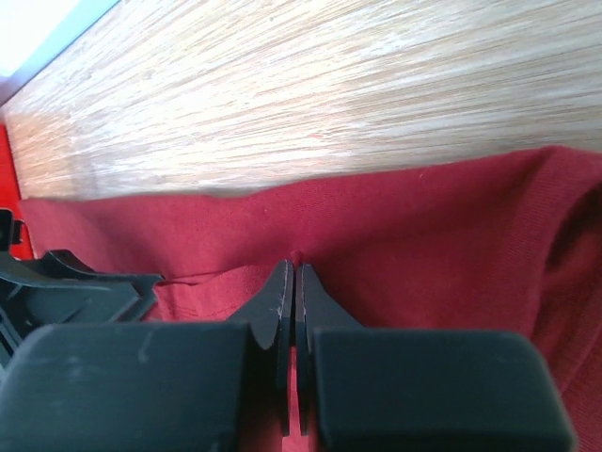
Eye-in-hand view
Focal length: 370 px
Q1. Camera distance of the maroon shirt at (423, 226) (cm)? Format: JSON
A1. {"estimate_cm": 12.9}

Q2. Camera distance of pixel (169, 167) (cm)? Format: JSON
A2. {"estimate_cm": 24.5}

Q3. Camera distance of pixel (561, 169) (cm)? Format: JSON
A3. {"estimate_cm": 9.7}

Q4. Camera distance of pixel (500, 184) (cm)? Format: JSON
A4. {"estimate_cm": 10.8}

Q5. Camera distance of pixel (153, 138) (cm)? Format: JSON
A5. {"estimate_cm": 25.1}

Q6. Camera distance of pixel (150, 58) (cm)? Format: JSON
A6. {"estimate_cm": 23.5}

